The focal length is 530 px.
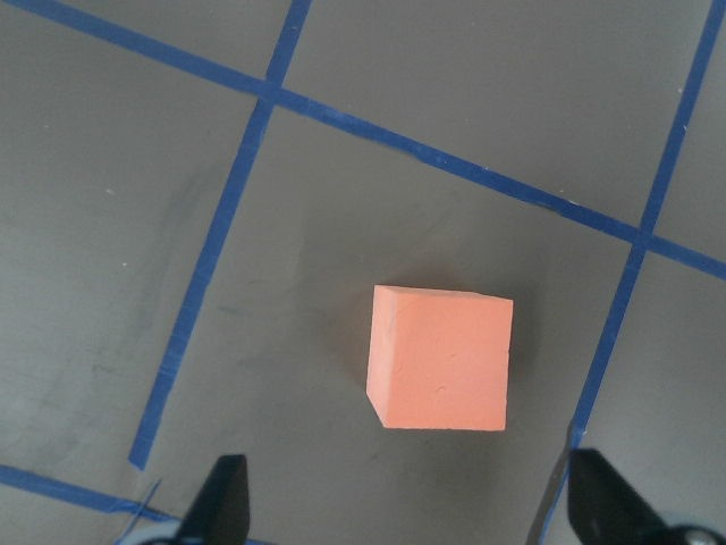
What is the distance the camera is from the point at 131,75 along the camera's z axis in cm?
27.5

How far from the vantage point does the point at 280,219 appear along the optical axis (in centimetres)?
28.9

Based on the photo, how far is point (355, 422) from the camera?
11.80 inches

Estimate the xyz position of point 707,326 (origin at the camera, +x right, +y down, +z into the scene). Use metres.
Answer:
(0.212, 0.032, 0.324)

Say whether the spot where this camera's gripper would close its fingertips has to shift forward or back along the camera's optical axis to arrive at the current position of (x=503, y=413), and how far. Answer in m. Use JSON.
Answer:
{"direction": "forward", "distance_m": 0.088}

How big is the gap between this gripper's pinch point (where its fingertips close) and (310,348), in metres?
0.141

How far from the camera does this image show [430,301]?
241 millimetres

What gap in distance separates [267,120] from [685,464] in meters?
0.326

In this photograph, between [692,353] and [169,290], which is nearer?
[169,290]

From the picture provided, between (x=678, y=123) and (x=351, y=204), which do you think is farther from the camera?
(x=678, y=123)

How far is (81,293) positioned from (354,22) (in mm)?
207

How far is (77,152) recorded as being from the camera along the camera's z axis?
27.4 centimetres

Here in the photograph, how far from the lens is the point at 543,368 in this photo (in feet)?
1.024

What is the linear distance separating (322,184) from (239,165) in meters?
0.046

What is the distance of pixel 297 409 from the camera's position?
0.295m

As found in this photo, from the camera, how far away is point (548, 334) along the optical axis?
1.022 ft

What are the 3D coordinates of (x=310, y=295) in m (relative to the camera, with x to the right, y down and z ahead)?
(-0.030, 0.012, 0.293)

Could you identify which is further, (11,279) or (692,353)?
(692,353)

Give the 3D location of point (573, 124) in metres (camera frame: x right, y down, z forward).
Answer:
(0.122, -0.087, 0.306)

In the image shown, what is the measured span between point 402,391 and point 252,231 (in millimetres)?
119

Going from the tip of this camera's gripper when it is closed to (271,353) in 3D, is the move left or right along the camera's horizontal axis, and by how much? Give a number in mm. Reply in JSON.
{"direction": "left", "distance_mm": 63}

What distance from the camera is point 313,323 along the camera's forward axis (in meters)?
0.294

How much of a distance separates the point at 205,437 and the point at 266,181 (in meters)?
0.144

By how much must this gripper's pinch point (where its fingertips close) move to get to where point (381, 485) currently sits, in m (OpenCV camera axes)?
(-0.002, 0.064, 0.143)

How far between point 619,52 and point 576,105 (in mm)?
41
